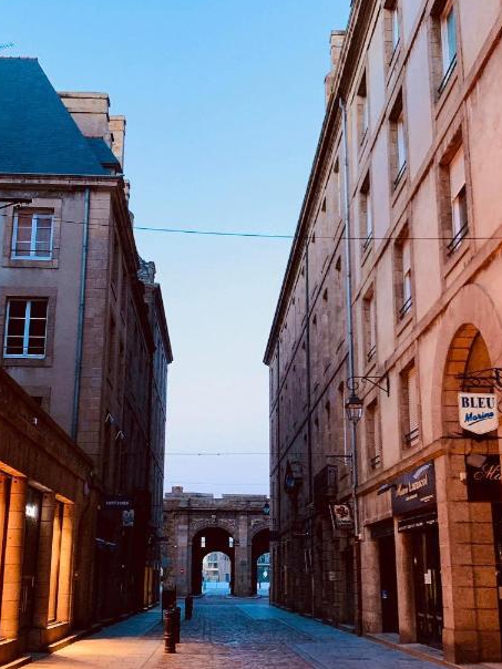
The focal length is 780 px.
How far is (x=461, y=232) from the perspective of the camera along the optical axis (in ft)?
46.4

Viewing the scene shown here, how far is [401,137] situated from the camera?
18974mm

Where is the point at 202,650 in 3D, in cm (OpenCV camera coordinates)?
(-105, 685, 1655)

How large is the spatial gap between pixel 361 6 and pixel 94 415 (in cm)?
1384

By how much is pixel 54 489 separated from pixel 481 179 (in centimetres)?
1069

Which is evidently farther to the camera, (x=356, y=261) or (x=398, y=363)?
(x=356, y=261)

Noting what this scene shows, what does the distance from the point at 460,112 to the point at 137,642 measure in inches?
542

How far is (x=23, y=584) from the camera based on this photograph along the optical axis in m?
14.8

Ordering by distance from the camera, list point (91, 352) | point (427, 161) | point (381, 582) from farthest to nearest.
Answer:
point (91, 352), point (381, 582), point (427, 161)

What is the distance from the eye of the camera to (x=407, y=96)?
58.5ft

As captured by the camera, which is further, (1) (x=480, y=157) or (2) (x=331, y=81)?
(2) (x=331, y=81)

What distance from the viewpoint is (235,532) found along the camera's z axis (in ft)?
189

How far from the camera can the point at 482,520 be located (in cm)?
1360

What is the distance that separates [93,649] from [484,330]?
10.9m

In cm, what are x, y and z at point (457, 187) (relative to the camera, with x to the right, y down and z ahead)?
(380, -270, 1469)

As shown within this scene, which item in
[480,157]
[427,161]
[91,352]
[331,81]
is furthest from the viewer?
[331,81]

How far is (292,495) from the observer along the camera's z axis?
34742 millimetres

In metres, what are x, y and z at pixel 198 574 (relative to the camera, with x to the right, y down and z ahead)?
(-4.67, 21.51, 68.84)

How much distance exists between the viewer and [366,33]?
74.1 ft

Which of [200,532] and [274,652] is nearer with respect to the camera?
[274,652]

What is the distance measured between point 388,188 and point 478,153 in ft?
20.2

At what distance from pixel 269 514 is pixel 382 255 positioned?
97.5 feet

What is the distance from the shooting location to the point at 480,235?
42.1ft
